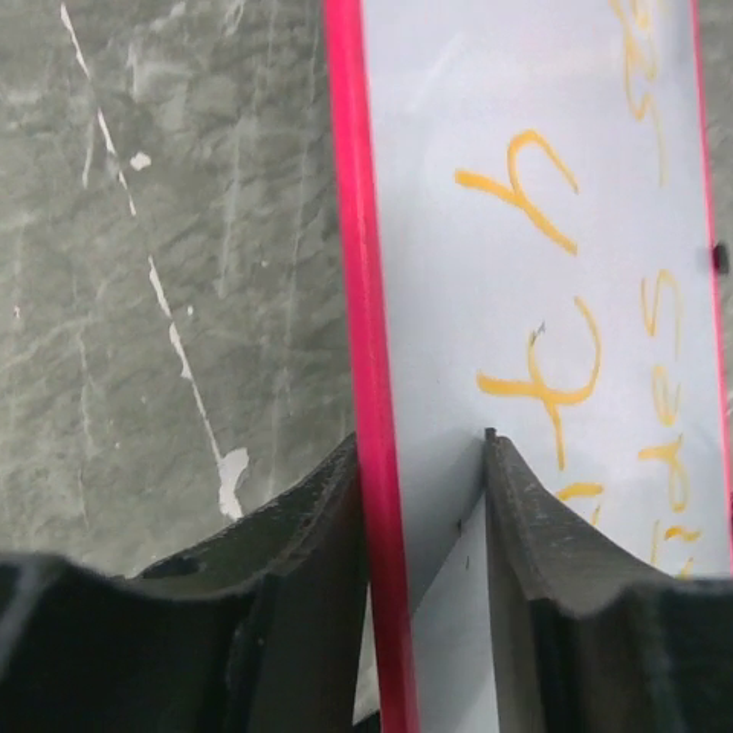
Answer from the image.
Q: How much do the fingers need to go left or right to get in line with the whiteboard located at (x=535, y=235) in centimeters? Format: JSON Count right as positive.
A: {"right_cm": 2.6}
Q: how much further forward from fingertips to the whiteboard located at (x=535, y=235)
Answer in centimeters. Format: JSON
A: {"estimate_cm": 6.0}
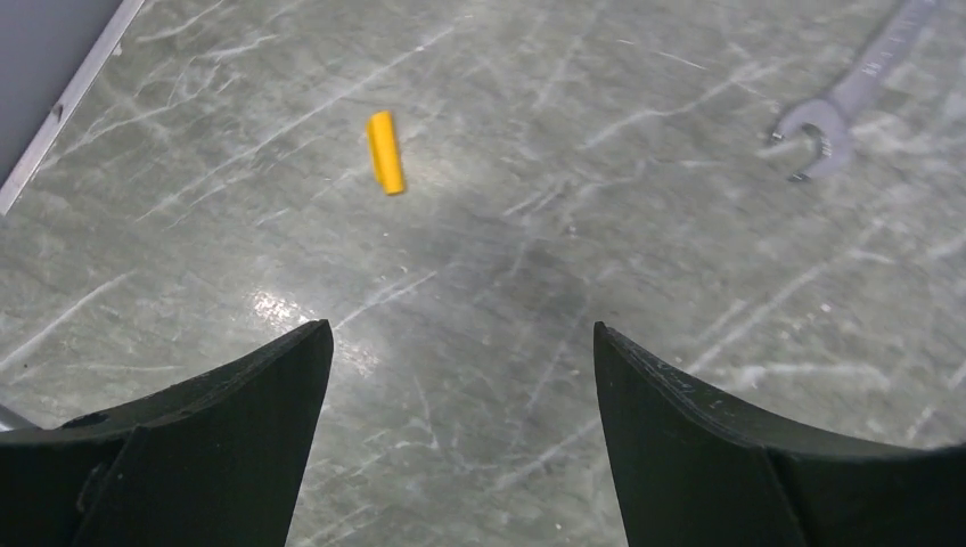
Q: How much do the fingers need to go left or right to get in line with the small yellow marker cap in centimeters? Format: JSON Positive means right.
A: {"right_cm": -4.5}
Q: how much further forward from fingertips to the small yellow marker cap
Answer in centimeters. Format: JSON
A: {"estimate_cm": 13.0}
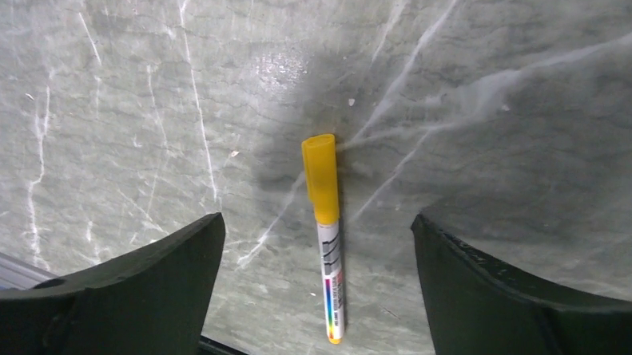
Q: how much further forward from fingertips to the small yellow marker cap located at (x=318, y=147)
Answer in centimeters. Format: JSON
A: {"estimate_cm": 1.4}
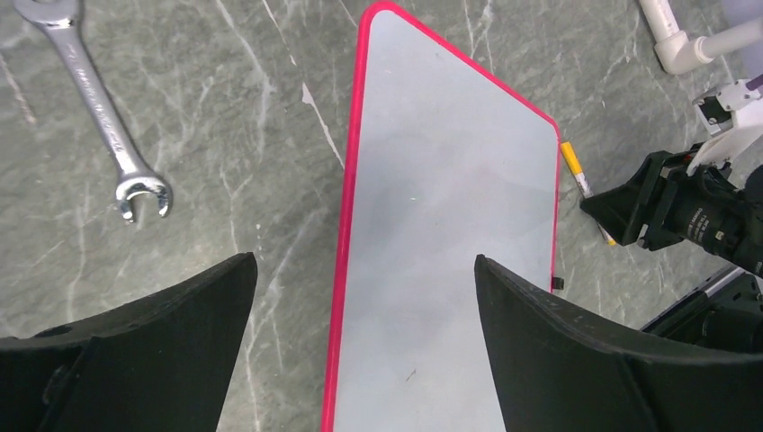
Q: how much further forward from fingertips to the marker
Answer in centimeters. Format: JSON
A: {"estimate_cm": 27.1}
